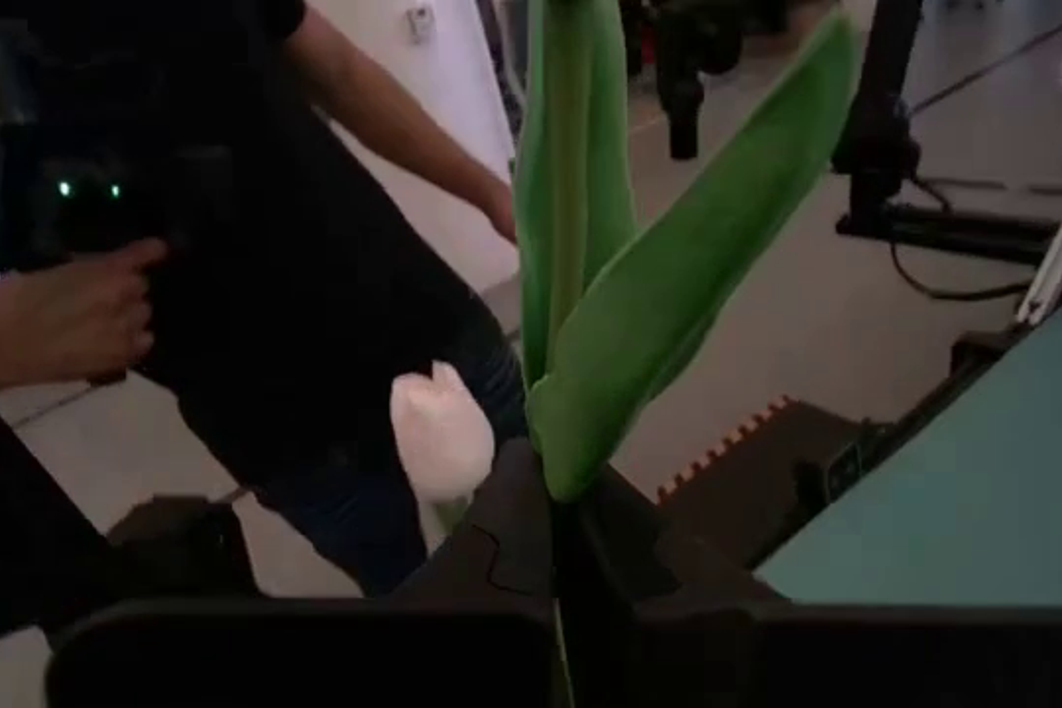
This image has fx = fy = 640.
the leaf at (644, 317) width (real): 12 millimetres
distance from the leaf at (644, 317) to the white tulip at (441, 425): 140 millimetres
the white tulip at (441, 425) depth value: 211 millimetres
